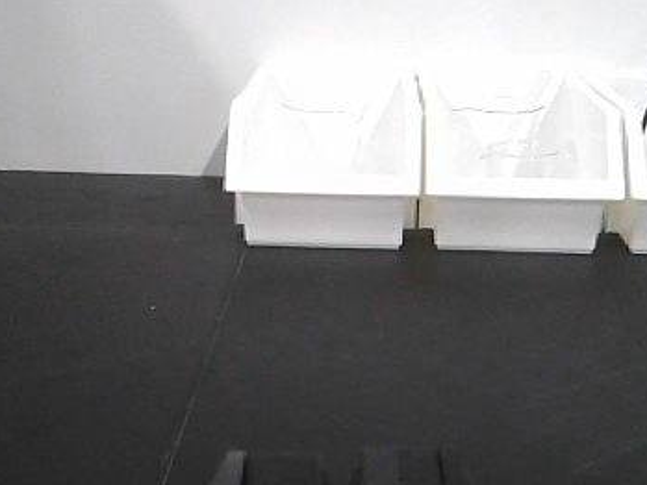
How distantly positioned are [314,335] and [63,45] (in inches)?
17.82

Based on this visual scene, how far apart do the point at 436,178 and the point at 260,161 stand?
0.153 meters

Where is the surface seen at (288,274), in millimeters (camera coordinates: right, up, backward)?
(-26, -24, -679)

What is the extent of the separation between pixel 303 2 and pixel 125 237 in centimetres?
28.5

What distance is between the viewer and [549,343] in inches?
22.74

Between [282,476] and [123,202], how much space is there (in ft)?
2.484

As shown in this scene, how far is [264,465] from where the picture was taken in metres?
0.109

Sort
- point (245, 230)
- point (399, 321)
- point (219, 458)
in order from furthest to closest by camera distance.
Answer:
1. point (245, 230)
2. point (399, 321)
3. point (219, 458)

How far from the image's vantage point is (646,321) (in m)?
0.610

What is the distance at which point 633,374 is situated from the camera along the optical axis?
0.540m

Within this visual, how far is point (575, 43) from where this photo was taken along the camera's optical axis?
87.4 cm

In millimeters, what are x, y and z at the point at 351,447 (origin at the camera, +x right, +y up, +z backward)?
(14, -104, -460)

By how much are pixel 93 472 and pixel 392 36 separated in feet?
1.837

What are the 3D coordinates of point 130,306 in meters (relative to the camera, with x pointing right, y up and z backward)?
(-0.130, -0.043, -0.623)

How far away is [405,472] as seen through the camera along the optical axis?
4.13 inches

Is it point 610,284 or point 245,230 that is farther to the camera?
point 245,230

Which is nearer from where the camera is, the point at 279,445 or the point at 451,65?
the point at 279,445

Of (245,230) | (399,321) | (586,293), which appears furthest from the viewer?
(245,230)

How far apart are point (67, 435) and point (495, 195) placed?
1.216ft

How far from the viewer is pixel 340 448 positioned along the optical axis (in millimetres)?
460

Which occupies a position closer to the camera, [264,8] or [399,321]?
[399,321]

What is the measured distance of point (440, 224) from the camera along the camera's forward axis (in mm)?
728

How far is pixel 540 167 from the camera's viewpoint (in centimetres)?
84.0
